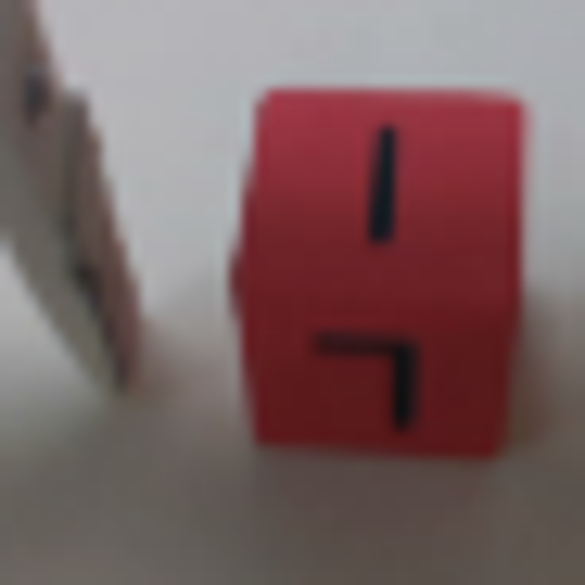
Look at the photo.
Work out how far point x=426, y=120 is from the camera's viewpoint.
17.9 cm
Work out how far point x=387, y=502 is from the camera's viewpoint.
17.2 cm
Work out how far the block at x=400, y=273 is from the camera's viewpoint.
16.6 cm
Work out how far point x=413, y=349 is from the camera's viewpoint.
17.2 cm
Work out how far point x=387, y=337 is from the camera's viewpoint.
16.9 cm
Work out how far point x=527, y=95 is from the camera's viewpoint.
21.5 cm
